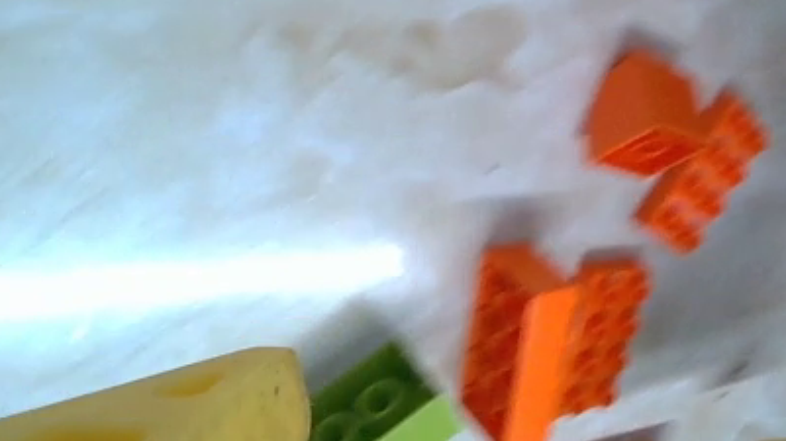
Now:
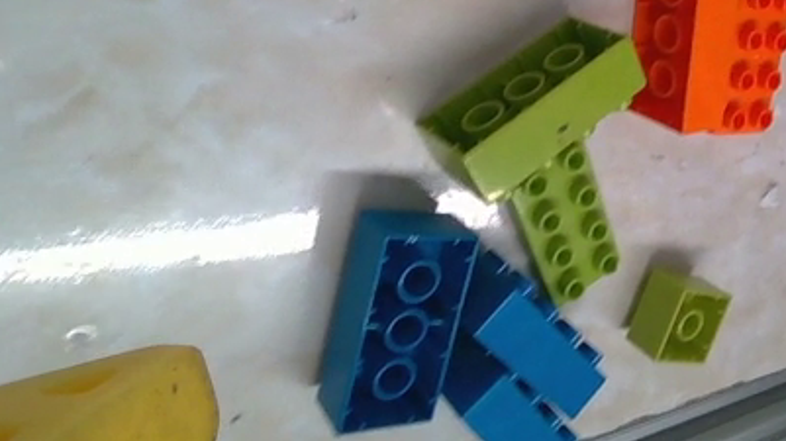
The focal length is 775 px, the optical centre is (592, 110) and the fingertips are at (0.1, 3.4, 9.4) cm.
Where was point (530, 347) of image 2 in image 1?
out of view
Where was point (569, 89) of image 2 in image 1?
out of view
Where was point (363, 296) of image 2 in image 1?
out of view
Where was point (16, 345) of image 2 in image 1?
out of view
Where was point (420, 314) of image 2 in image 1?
out of view
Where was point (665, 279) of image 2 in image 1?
out of view
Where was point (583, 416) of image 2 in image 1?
out of view
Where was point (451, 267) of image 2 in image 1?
out of view
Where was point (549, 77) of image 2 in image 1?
[359, 428]
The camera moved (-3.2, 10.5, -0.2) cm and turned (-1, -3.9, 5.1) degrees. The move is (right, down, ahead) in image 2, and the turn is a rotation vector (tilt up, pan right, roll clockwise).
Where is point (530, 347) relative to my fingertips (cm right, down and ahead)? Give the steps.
Same point in image 1: out of view, so can't triangulate
Depth by eye ≈ 24.6 cm
Right of the camera = (x − centre x) × depth / focal length = (530 − 592) × 24.6 / 775 = -2.0 cm
Down from the camera = (y − centre y) × depth / focal length = (347 − 110) × 24.6 / 775 = 7.5 cm
Offset = (right, down, depth) − fingertips = (-2.0, 7.5, 24.6) − (0.1, 3.4, 9.4) = (-2.1, 4.1, 15.2) cm
Would closing now pinch that exact spot? no
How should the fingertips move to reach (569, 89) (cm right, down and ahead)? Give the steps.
Same point in image 1: out of view, so can't triangulate
Depth by eye ≈ 22.6 cm
Right of the camera = (x − centre x) × depth / focal length = (569 − 592) × 22.6 / 775 = -0.7 cm
Down from the camera = (y − centre y) × depth / focal length = (89 − 110) × 22.6 / 775 = -0.6 cm
Offset = (right, down, depth) − fingertips = (-0.7, -0.6, 22.6) − (0.1, 3.4, 9.4) = (-0.8, -4.0, 13.2) cm
Would closing now pinch that exact spot? no
